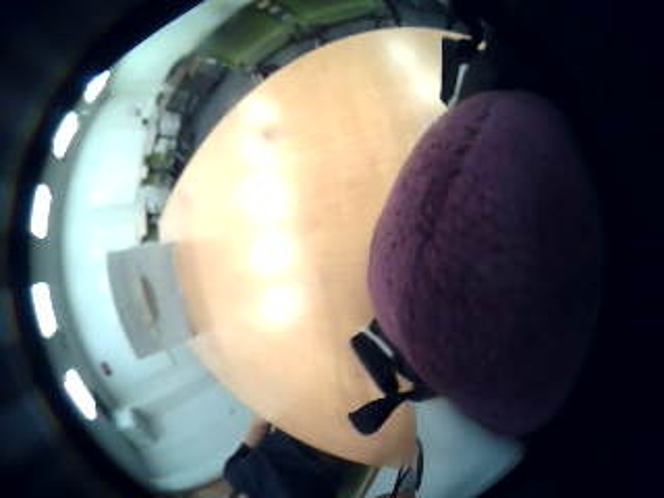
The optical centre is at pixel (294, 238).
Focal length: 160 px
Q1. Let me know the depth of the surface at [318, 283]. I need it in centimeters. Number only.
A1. 10.4

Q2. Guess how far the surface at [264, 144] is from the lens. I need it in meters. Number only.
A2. 0.120

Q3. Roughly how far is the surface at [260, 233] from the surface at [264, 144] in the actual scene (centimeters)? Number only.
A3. 7.5

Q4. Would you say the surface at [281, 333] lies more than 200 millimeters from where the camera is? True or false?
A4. False.

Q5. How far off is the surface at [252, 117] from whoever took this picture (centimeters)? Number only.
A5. 12.6

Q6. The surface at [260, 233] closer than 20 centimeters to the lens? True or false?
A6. True.

